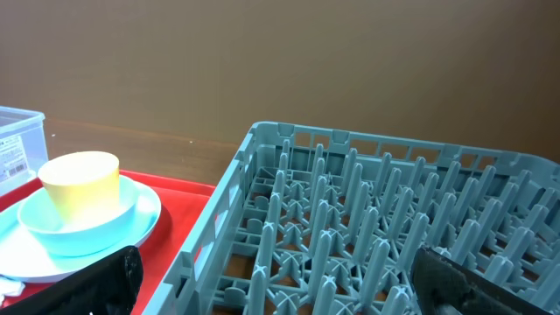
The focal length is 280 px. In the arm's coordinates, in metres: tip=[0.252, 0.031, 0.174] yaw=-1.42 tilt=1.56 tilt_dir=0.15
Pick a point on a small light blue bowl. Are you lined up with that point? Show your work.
Small light blue bowl: pixel (82, 241)
Spot straight below the gripper: below the image
Offset right in the image ≈ -0.191 m
Offset up in the image ≈ 0.156 m
Image right, in the arm's axes = (cos(yaw), sin(yaw)) = (cos(-1.42), sin(-1.42)) = (0.150, -0.989)
Image up, in the arm's axes = (-sin(yaw), cos(yaw)) = (0.989, 0.150)
Move = offset right × image right + offset up × image up = -0.191 × (0.150, -0.989) + 0.156 × (0.989, 0.150) = (0.126, 0.212) m
Target = tip + move = (0.252, 0.031) + (0.126, 0.212) = (0.378, 0.243) m
Length of the move = √(0.126² + 0.212²) = 0.247 m
Lined up (within 0.02 m)? 0.247 ≥ 0.02, so no
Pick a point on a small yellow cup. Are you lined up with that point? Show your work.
Small yellow cup: pixel (79, 176)
Spot straight below the gripper: below the image
Offset right in the image ≈ -0.208 m
Offset up in the image ≈ 0.195 m
Image right, in the arm's axes = (cos(yaw), sin(yaw)) = (cos(-1.42), sin(-1.42)) = (0.150, -0.989)
Image up, in the arm's axes = (-sin(yaw), cos(yaw)) = (0.989, 0.150)
Move = offset right × image right + offset up × image up = -0.208 × (0.150, -0.989) + 0.195 × (0.989, 0.150) = (0.162, 0.235) m
Target = tip + move = (0.252, 0.031) + (0.162, 0.235) = (0.414, 0.266) m
Length of the move = √(0.162² + 0.235²) = 0.285 m
Lined up (within 0.02 m)? 0.285 ≥ 0.02, so no
